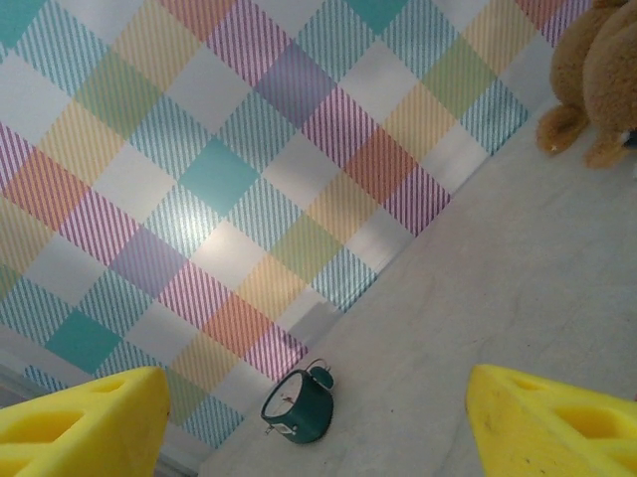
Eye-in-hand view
TCP lateral offset to the teddy bear: right by 26 cm
the teddy bear vertical misalignment, end effector frame: up by 6 cm
axial distance tip to the teddy bear: 32 cm
